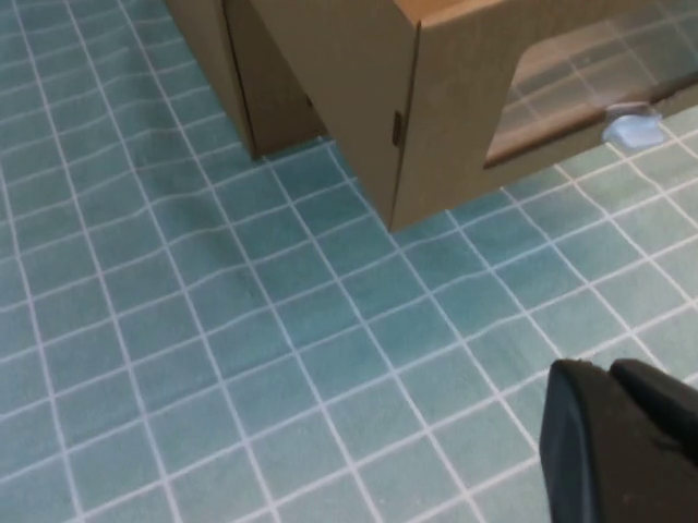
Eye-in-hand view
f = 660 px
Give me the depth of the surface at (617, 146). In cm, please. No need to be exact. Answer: 49 cm.
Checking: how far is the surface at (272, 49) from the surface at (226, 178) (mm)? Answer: 104 mm.
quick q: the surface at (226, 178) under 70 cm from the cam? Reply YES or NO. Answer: YES.
